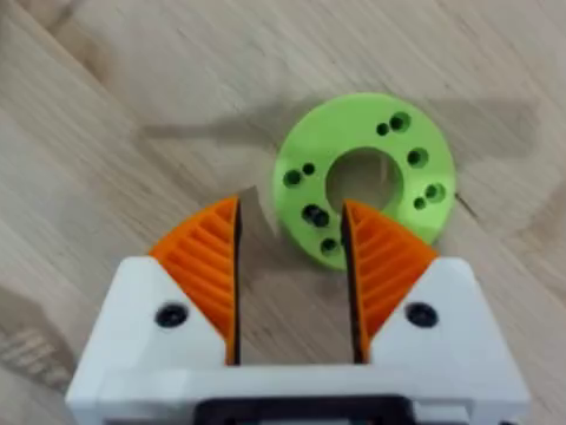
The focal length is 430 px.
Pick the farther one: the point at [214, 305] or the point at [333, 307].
point at [333, 307]
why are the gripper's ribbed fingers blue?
They're orange, not blue.
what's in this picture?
A gripper with two ribbed, white-mounted fingers is positioned over a ring-shaped part on a wooden surface.
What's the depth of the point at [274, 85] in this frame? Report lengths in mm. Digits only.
224
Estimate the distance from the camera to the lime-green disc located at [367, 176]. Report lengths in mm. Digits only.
228
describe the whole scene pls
The view looks down at a light wood-grain surface with a flat green ring on it, which has a big central hole and several smaller holes around it. Two orange ribbed fingers on white mounts reach in from the bottom, and the right one overlaps the ring. Soft shadows fall across the wood.
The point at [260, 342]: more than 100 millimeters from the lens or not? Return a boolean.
True
